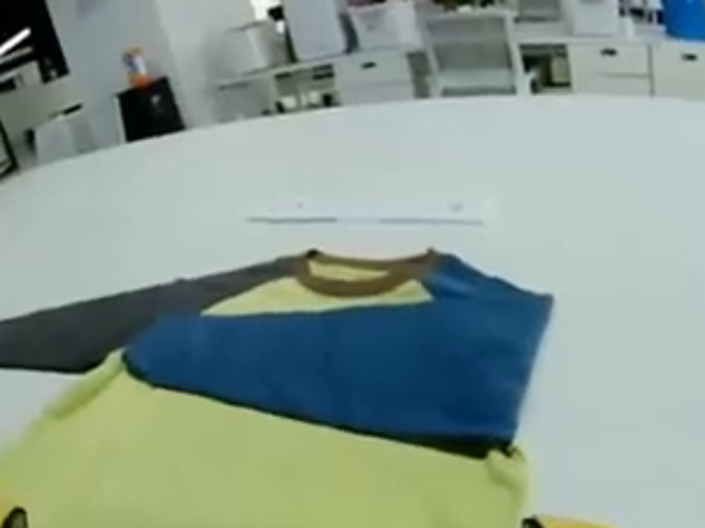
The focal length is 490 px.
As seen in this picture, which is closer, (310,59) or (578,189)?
(578,189)

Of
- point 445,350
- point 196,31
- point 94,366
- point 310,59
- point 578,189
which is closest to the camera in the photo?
point 445,350

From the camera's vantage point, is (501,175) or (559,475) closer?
(559,475)

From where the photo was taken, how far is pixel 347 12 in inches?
92.45

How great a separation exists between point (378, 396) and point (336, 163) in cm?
50.4

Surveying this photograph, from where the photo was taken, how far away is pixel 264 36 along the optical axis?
2.558 metres

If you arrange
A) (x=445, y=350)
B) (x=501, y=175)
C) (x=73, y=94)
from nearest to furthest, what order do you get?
(x=445, y=350)
(x=501, y=175)
(x=73, y=94)

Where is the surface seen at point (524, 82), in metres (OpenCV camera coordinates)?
(0.819, -0.828, 2.082)

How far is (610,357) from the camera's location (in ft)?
0.924

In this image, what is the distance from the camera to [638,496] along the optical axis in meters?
0.197

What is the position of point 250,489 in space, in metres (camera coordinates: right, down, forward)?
(-0.053, 0.125, 0.248)

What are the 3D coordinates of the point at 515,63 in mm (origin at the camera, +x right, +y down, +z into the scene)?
(766, -896, 2031)

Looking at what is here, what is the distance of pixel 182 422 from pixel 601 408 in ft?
0.861

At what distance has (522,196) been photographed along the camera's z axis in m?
0.522

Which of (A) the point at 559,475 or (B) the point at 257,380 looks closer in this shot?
(A) the point at 559,475

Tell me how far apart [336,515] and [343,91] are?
2.394 meters

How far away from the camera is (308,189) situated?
2.179 feet

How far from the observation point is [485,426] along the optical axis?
25.4 cm

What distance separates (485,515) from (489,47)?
2236 millimetres

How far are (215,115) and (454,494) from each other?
118.38 inches

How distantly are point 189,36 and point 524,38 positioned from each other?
1.948 meters

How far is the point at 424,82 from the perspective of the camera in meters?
2.289

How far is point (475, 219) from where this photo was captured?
49.4 cm
